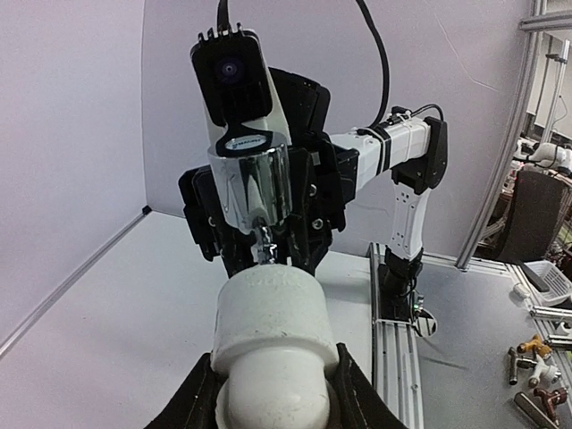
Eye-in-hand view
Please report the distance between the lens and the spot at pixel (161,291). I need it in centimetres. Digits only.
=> 65.2
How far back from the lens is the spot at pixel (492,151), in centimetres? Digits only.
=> 66.8
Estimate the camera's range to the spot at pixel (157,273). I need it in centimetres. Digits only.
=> 70.6
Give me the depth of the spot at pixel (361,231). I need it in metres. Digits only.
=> 0.865
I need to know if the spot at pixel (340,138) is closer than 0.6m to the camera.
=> Yes.
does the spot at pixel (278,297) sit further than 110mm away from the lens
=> No.
